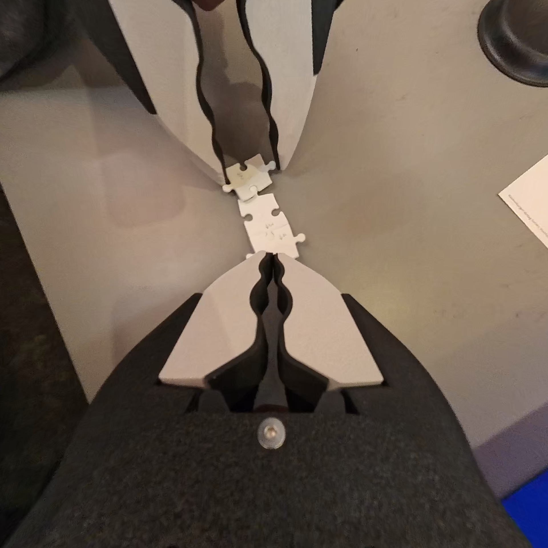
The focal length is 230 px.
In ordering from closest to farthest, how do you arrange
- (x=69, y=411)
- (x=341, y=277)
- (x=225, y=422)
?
(x=225, y=422)
(x=341, y=277)
(x=69, y=411)

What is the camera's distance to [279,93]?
11.3cm

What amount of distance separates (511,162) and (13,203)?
13.86 inches

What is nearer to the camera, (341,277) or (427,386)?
(427,386)

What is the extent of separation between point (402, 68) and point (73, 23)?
0.26 m

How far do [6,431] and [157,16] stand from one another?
305 millimetres

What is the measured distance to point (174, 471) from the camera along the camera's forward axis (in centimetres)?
4.3

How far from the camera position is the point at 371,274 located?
0.505ft

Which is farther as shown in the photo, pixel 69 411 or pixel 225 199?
pixel 69 411

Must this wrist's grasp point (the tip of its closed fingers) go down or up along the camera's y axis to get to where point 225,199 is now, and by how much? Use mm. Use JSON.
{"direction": "up", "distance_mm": 42}

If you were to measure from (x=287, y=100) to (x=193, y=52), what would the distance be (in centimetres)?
4.6

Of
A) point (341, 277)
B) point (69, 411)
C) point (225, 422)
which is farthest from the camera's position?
point (69, 411)

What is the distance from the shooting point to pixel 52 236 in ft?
0.51

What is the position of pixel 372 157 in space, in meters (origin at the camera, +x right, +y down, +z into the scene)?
(0.071, -0.084, 0.166)

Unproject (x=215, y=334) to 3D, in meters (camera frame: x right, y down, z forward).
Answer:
(-0.019, 0.020, 0.076)

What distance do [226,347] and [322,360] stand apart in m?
0.03

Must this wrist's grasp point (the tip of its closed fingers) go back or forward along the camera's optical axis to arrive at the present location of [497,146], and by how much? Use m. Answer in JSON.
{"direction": "forward", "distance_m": 0.025}

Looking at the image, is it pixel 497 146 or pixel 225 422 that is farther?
pixel 497 146

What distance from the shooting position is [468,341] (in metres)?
0.15

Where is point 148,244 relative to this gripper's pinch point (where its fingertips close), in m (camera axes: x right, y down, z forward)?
(-0.084, -0.009, 0.012)

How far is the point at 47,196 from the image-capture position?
15.9cm

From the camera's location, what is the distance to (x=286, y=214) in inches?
6.28

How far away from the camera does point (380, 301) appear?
0.497 ft

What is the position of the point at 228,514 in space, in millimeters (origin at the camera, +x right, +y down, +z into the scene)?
(-8, 41, 39)

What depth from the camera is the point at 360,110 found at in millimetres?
171

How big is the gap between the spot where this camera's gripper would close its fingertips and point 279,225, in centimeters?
2.6

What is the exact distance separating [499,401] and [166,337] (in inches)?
7.75
